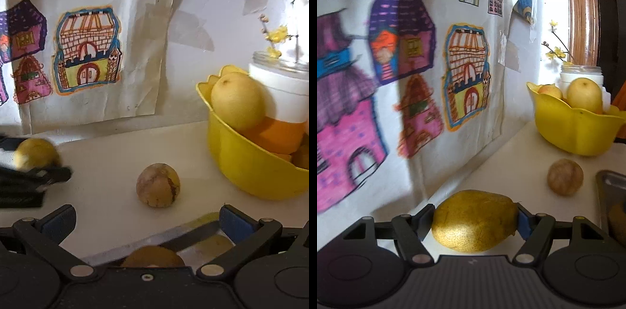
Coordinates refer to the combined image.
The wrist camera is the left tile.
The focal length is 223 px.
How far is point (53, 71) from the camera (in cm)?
23.1
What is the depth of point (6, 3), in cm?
15.6
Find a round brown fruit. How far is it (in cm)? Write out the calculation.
Position in the image: (158, 186)
Opposite edges: (158, 163), (158, 208)
Apparent span = 208 - 163 = 45 px
Physical span ≈ 4.9 cm
Distance from the camera = focal length · physical span / apparent span = 223 · 4.9 / 45 = 24.3 cm
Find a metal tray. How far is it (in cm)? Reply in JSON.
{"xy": [192, 235], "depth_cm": 21.2}
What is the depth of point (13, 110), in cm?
23.9
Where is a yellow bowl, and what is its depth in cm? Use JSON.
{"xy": [264, 174], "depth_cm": 20.5}
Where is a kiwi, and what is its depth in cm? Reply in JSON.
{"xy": [154, 258], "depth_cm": 15.7}
